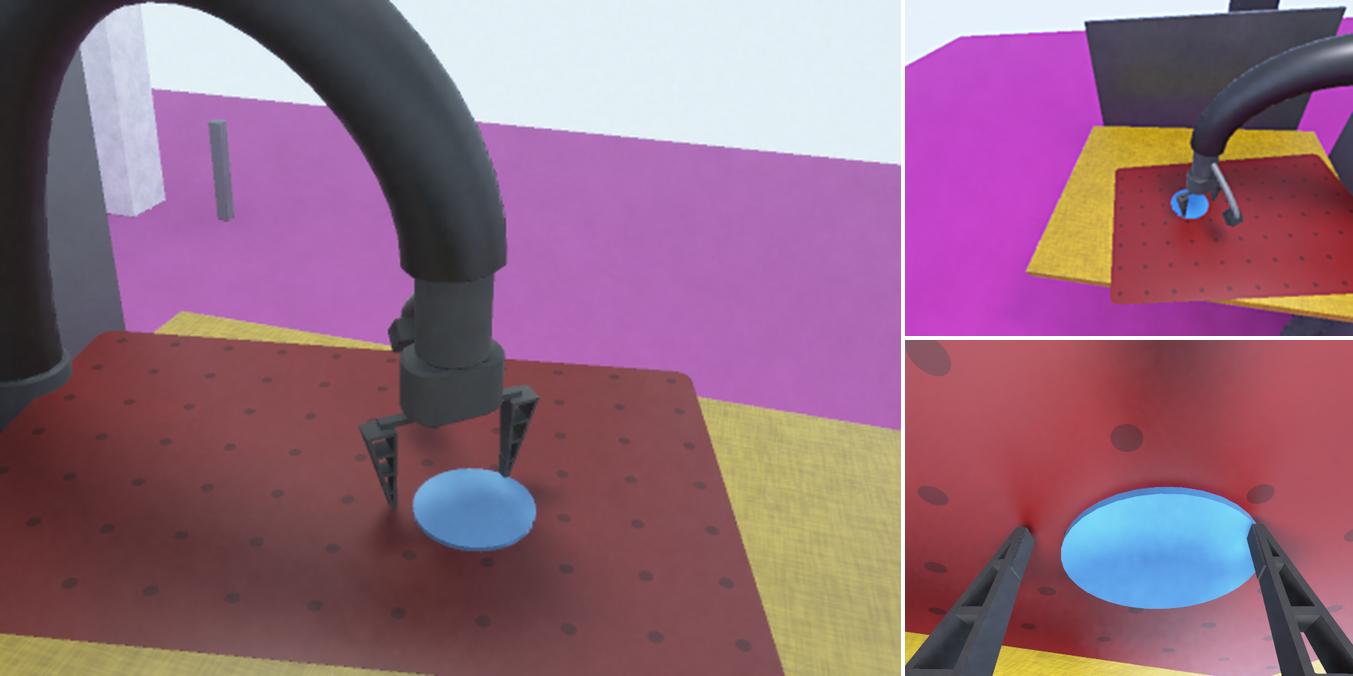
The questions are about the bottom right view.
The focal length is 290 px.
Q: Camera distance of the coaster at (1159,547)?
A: Approximately 138 mm.
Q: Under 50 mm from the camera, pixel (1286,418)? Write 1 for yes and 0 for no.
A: 0
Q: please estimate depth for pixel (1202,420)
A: Approximately 93 mm.
